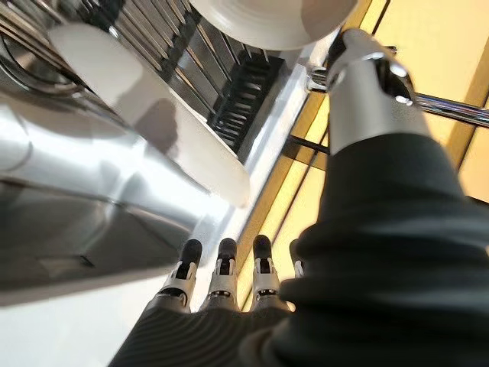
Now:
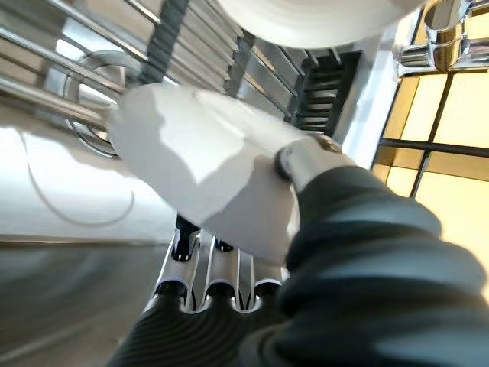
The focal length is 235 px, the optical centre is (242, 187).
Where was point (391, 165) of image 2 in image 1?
[294, 159]
